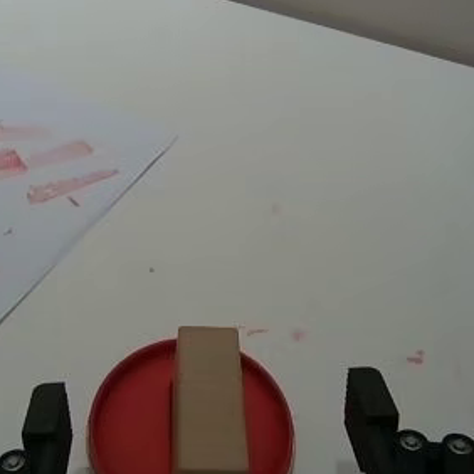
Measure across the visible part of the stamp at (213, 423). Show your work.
Real span ~ 2.0 cm
Edges: (172, 423), (246, 423)
Span in the image = 246 - 172 = 74 px
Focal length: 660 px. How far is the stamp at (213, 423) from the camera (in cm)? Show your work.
Depth = focal length * real span / span in the image = 660 * 2.0 / 74 = 17.8 cm
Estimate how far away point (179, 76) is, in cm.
37.0
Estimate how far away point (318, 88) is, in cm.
37.0
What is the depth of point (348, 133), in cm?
34.3
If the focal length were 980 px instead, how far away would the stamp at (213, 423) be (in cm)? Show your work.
Depth = focal length * real span / span in the image = 980 * 2.0 / 74 = 26.5 cm
